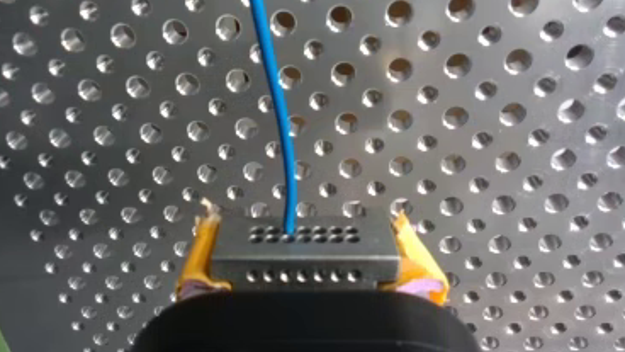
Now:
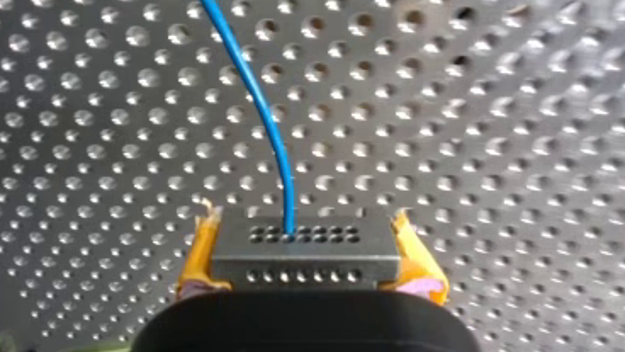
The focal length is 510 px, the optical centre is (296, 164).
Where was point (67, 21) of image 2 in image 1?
[194, 5]
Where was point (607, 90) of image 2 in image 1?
out of view
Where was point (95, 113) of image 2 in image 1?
[215, 123]
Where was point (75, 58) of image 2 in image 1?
[199, 53]
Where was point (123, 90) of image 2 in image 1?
[255, 94]
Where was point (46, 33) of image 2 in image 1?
[165, 21]
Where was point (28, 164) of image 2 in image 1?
[115, 191]
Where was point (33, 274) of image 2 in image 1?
[101, 328]
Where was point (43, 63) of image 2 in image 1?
[153, 62]
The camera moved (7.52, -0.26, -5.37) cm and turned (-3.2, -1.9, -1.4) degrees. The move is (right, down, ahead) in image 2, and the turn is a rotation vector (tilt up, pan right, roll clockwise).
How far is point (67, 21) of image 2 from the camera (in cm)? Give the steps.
Match in image 1: (194, 5)
Lens distortion: small
With the camera's turn undone = (194, 5) rotated by (3.2, 1.9, 1.4) degrees = (214, -28)
Disparity in x = 214 - 67 = 147 px
Pixels from centre = 214 - 296 = -82 px
Depth = (focal length · move right - pixels from centre · move ahead) / disparity = (510 · 7.52 - (-82) · (-5.37)) / 147 = (3835.2 - 440.34) / 147 = 3394.86 / 147 = 23.1 cm
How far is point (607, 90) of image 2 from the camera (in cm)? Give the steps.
Match in image 1: out of view, so can't triangulate
Depth ≈ 21.2 cm
